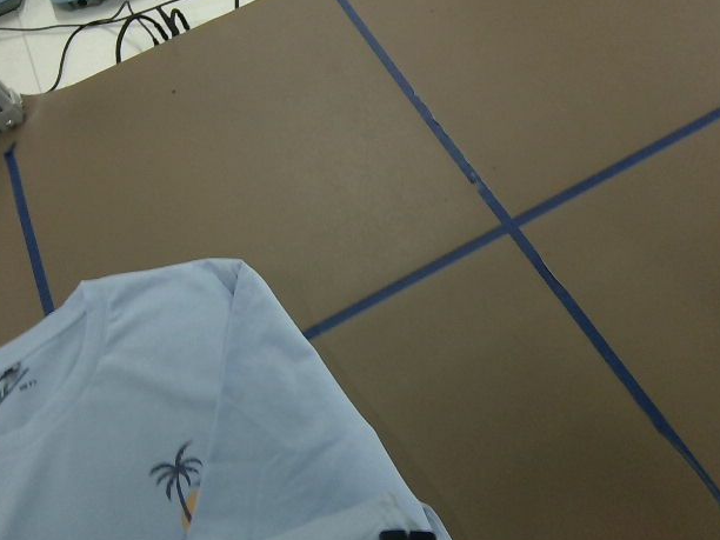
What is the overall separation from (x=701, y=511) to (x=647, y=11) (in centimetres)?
47.5

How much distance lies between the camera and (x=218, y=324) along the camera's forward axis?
46.6 centimetres

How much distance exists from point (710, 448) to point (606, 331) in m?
0.10

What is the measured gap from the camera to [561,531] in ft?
1.21

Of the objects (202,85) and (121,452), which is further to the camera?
(202,85)

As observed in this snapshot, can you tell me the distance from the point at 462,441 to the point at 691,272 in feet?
0.75

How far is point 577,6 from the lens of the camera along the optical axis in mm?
571

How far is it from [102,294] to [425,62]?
0.39m

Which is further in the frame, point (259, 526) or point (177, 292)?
point (177, 292)

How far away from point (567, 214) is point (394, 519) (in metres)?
0.30

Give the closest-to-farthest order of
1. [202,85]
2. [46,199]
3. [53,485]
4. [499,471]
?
[499,471], [53,485], [46,199], [202,85]

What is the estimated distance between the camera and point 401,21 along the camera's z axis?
59.3 centimetres

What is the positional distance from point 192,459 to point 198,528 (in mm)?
50

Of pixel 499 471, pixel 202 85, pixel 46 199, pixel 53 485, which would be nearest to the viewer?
pixel 499 471

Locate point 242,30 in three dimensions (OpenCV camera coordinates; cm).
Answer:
(-13.3, -27.3, 61.8)

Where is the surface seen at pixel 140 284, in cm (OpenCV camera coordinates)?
(-19.9, 1.3, 49.3)

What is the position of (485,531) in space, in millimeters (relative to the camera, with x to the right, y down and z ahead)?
(86, 180, 375)

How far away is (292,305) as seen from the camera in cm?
46.7

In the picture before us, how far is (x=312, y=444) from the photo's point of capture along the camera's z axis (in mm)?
414

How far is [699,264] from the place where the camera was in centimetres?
43.6

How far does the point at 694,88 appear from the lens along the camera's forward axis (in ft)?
1.67

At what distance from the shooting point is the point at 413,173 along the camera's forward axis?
1.664ft

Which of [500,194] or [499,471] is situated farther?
[500,194]
